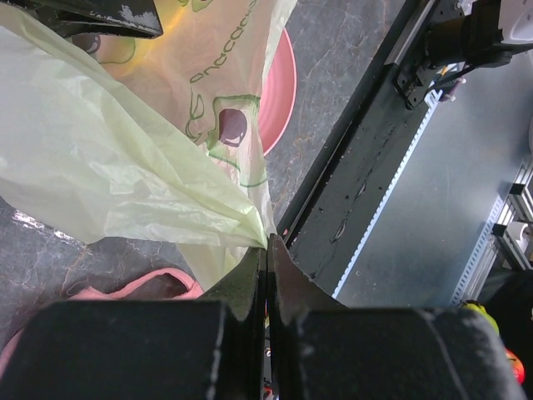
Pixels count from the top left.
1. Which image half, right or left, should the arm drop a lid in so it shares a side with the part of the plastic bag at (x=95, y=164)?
left
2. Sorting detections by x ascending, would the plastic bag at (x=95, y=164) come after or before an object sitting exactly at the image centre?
before
